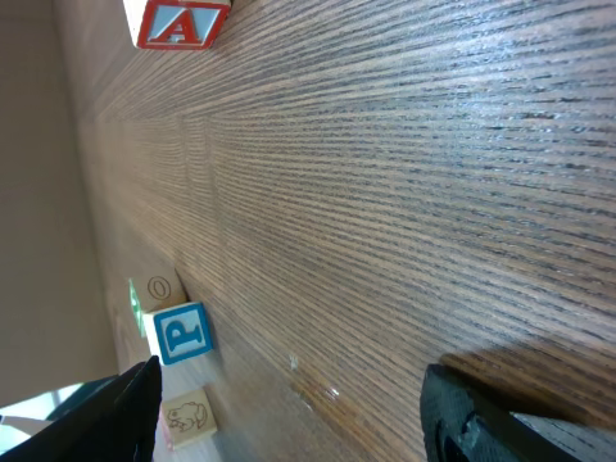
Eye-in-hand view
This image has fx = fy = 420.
By how much should the gripper move forward to bring its tips level with the block located at x=173, y=25?
1: 5 centimetres
2: 9 centimetres
2

Could you tell me the side and height adjustment to line the gripper up with the block located at x=173, y=25?
1: right 4 centimetres / up 8 centimetres
2: right 4 centimetres / down 8 centimetres
3: left 4 centimetres / down 8 centimetres
4: left 4 centimetres / up 8 centimetres
4

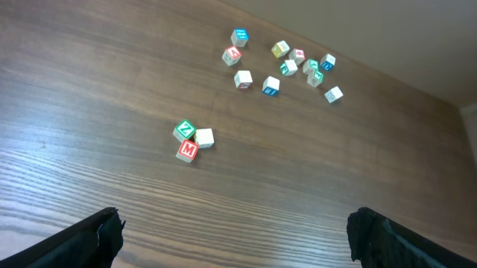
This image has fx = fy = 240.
By how much should the gripper move forward to bring its tips level with the block located at x=189, y=147?
1: 243 centimetres
2: 31 centimetres
3: 62 centimetres
4: 123 centimetres
2

